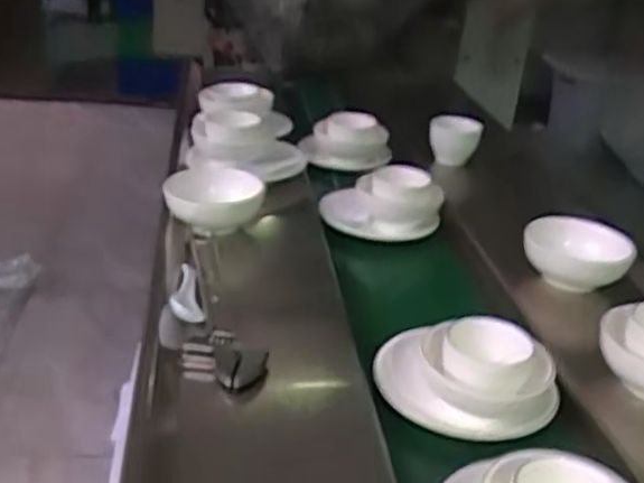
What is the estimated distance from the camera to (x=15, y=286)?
2500 mm

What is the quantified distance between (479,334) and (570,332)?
233 millimetres

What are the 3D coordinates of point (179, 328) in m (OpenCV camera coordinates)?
(-0.136, 0.083, 0.736)

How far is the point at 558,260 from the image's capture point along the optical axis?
2.787 feet

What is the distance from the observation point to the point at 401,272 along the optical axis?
3.516ft

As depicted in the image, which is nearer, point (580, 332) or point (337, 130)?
point (580, 332)

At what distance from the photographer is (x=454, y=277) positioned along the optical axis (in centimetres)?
107.8

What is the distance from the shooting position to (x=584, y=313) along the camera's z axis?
0.87m

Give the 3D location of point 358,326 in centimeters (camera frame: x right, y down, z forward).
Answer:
(5.6, 12.9, 117.1)

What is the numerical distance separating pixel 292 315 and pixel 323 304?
0.191ft

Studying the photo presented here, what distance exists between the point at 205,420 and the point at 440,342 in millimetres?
459

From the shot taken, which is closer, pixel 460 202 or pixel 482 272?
pixel 482 272

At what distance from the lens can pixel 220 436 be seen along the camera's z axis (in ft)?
3.53

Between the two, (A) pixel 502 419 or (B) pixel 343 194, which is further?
(B) pixel 343 194

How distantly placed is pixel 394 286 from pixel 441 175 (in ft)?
0.82

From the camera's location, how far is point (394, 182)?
104.8cm

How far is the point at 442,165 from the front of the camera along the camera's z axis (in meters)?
1.23

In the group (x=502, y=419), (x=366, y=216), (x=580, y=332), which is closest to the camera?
(x=502, y=419)

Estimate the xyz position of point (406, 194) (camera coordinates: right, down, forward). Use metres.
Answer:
(0.111, -0.062, 1.027)

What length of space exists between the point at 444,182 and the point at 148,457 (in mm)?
626

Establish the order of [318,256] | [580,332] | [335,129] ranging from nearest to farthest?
[580,332] → [335,129] → [318,256]

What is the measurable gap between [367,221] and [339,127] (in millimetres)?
274

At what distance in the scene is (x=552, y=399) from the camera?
0.66 metres
